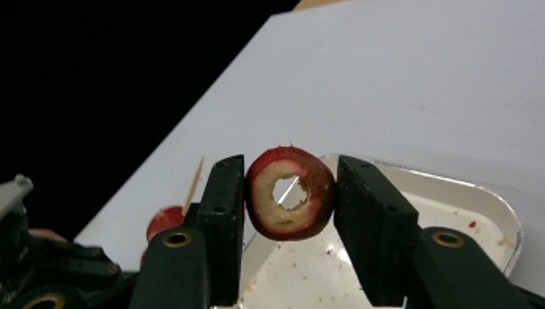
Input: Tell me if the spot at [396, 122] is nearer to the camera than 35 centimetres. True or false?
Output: True.
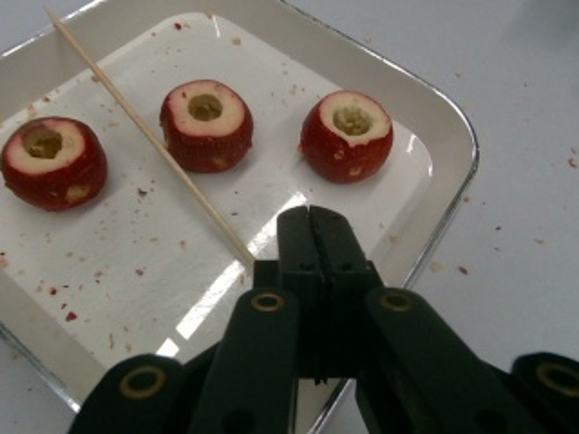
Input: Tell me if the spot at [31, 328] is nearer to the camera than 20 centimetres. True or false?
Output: True.
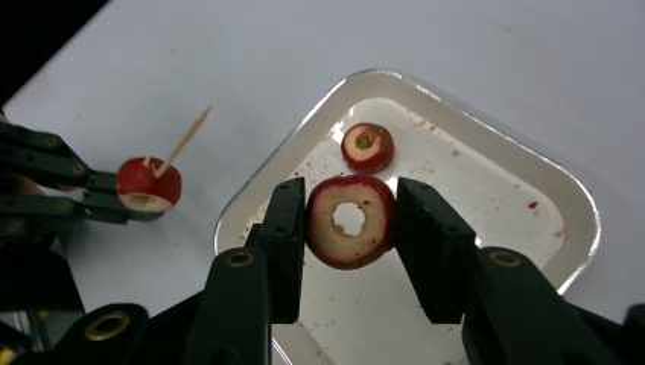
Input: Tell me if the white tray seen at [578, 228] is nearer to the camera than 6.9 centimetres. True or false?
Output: False.
